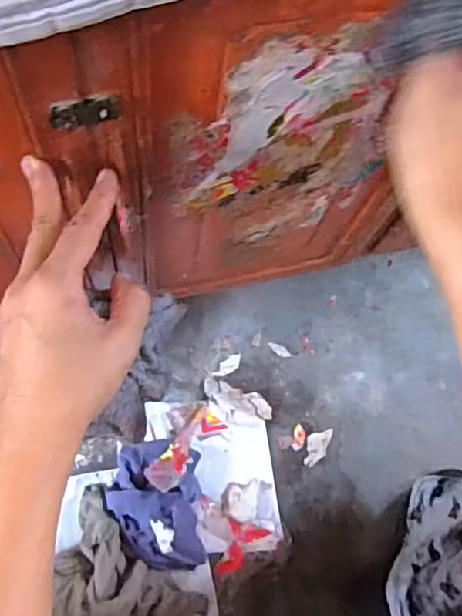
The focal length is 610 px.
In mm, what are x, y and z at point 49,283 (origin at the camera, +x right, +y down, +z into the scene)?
(-99, -14, 326)

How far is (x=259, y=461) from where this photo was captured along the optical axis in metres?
0.865

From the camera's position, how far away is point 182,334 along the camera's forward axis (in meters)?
0.892

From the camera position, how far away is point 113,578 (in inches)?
29.90

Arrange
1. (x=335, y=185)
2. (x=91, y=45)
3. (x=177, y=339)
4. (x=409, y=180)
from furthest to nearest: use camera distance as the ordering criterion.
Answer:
(x=177, y=339) → (x=335, y=185) → (x=409, y=180) → (x=91, y=45)

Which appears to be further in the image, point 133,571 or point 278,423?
point 278,423

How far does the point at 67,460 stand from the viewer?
0.326 metres

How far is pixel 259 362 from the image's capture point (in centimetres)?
90.7

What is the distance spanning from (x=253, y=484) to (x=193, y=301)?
0.270 m

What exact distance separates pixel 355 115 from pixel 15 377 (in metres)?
0.286

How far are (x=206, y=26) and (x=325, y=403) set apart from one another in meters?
0.675

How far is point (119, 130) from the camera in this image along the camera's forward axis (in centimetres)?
37.6

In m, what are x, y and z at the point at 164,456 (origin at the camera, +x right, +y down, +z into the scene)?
(-0.089, 0.198, 0.815)

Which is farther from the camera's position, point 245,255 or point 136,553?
point 136,553

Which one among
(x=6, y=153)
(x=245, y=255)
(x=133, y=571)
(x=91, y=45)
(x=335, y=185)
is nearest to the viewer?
(x=91, y=45)

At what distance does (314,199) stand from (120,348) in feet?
0.929

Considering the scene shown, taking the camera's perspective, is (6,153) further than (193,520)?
No

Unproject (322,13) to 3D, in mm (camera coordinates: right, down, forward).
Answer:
(50, -161, 330)

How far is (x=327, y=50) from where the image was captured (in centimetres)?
35.9

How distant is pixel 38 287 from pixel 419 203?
0.215 metres

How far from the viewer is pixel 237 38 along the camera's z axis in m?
0.330

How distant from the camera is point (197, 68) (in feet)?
1.135

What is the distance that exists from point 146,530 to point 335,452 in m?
0.285
